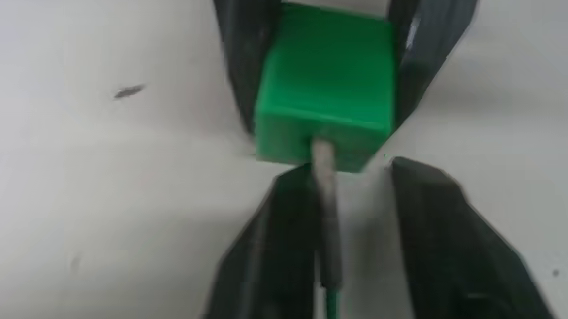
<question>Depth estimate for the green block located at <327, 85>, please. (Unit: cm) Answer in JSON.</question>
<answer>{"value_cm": 8.4}</answer>
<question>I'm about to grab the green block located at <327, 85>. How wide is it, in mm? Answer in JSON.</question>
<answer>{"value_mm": 28}</answer>
